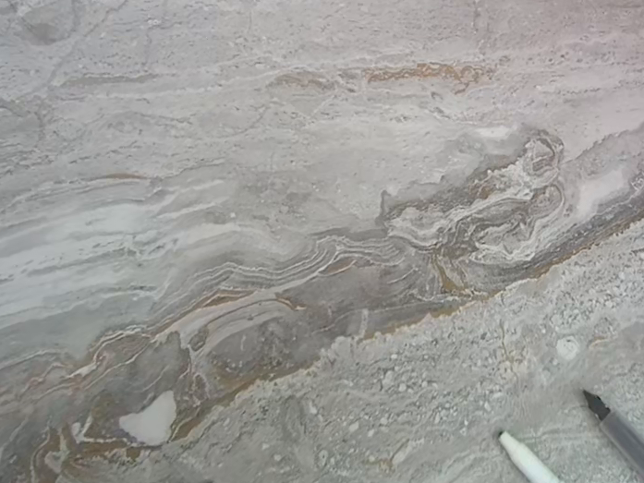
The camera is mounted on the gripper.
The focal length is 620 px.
Question: Where along the depth axis is point column 529, row 476, counting from the camera? Roughly is fine.
Answer: Around 255 mm

Question: how far is point column 14, row 393 from point column 28, row 301 in real life
Roughly is fine.
Answer: Around 37 mm

Question: Depth reading at point column 439, row 302? Roughly is fine.
Answer: Around 296 mm

Question: What depth would a depth sensor at the camera report for point column 14, row 393? Roughly is fine.
Answer: Around 315 mm

Question: From point column 529, row 476, how far is point column 103, row 78? Roughly is fine.
Answer: Around 288 mm

